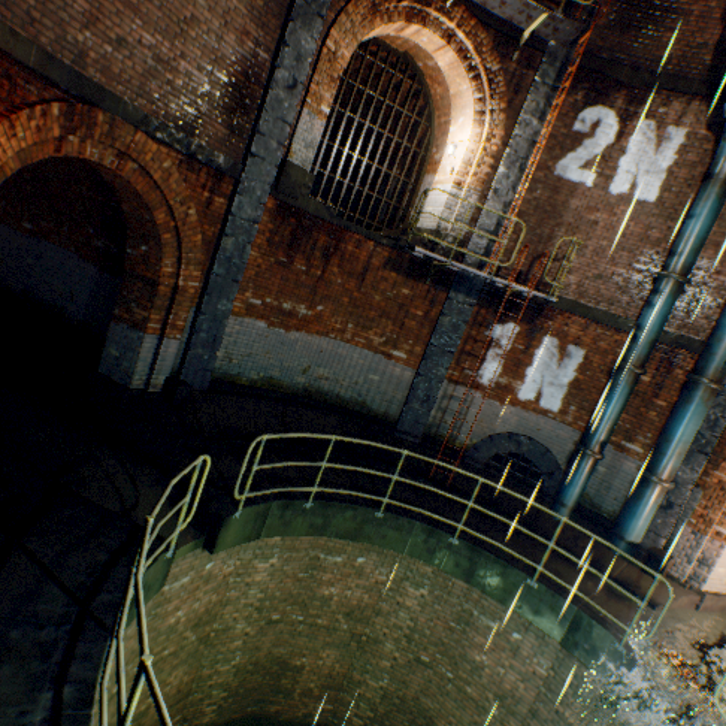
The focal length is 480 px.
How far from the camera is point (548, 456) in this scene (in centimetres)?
1138

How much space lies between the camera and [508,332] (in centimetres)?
1164

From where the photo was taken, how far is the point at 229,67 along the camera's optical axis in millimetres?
7849

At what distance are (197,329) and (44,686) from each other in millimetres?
6431

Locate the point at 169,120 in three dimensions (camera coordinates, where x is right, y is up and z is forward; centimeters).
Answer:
(-307, 384, 735)

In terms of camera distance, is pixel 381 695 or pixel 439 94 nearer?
pixel 381 695

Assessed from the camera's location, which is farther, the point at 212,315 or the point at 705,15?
the point at 705,15

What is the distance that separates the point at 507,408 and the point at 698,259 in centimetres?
498

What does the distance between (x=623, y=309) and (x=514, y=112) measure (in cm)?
502

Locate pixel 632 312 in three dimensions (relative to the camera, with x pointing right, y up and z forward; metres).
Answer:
(5.89, 1.11, 10.89)

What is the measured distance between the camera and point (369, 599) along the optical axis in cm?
943

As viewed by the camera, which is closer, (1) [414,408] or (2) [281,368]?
(2) [281,368]

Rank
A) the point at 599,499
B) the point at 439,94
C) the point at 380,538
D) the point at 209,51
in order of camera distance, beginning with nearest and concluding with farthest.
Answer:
the point at 209,51 < the point at 380,538 < the point at 599,499 < the point at 439,94

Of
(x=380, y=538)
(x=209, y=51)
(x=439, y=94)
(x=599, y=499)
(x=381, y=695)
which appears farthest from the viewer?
(x=439, y=94)

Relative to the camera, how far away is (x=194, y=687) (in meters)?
8.42

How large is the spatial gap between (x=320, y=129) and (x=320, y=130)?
27 mm

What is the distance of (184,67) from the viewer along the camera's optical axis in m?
7.23

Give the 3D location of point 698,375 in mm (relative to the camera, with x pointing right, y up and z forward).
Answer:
(6499, -240, 9745)

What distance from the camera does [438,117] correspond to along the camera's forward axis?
13.1 m

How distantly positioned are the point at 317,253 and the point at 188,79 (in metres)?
4.05

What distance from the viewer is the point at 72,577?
15.1 ft

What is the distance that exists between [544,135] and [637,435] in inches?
271

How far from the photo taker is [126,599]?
12.2ft
